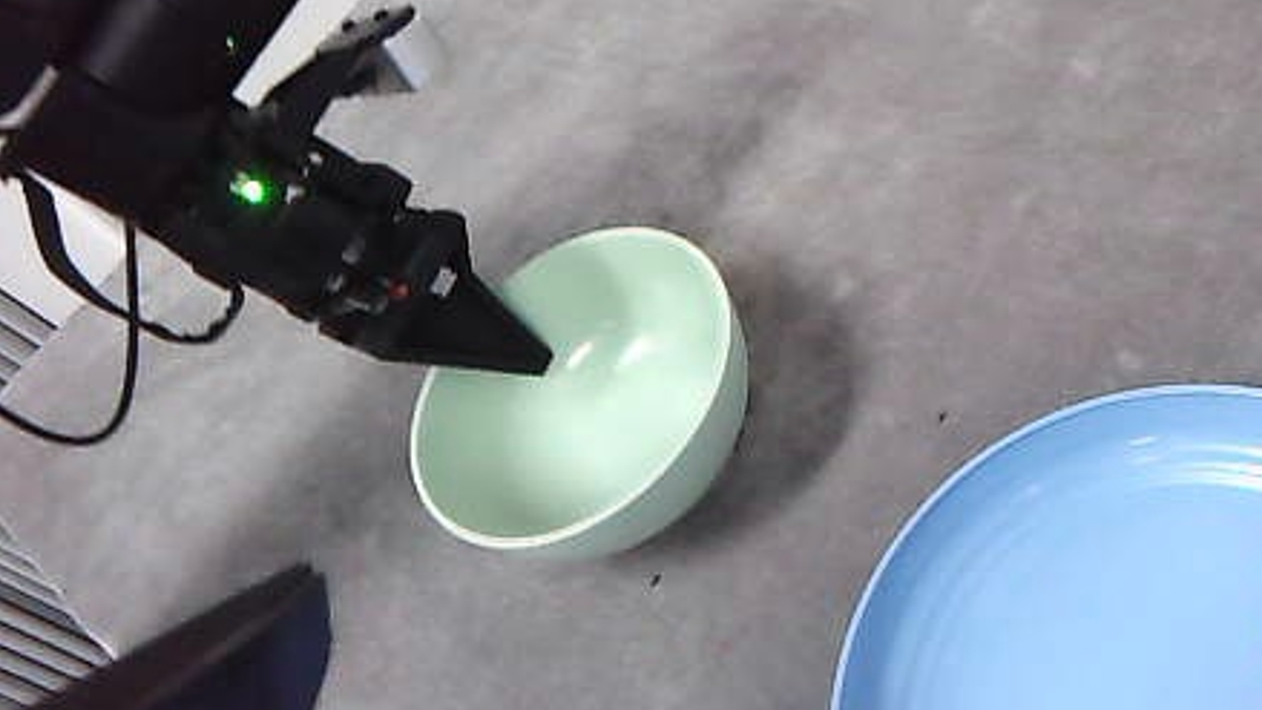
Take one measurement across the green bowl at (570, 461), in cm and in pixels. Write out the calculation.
Actual span ≈ 13.2 cm
Edges: (475, 541), (709, 261)
Span in the image = √((709 − 475)² + (541 − 261)²) = 365 px
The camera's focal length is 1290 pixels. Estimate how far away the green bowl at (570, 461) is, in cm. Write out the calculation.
Depth = focal length × actual span ÷ span in the image = 1290 × 13.2 ÷ 365 = 46.7 cm
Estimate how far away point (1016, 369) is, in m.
0.462
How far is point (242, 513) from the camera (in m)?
0.597
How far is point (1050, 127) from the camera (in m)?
0.523
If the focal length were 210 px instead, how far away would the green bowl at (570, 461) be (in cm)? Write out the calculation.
Depth = focal length × actual span ÷ span in the image = 210 × 13.2 ÷ 365 = 7.6 cm
